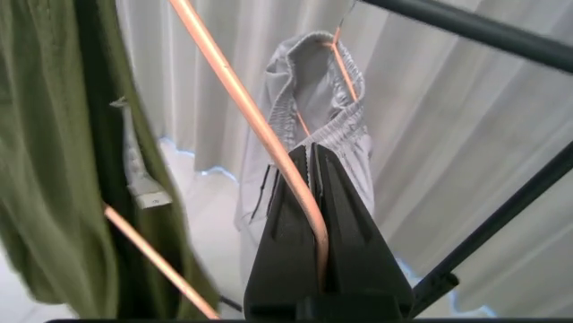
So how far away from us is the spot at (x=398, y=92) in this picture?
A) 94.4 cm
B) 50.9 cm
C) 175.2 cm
A) 94.4 cm
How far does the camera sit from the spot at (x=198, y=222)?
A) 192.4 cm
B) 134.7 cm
B) 134.7 cm
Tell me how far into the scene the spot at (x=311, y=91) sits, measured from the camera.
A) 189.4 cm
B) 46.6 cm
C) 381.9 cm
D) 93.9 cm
B) 46.6 cm
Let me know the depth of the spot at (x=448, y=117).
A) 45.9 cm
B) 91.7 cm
B) 91.7 cm
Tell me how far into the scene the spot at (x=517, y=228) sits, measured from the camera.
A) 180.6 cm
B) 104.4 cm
B) 104.4 cm
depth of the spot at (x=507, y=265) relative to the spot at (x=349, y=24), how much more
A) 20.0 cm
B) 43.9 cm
A) 20.0 cm
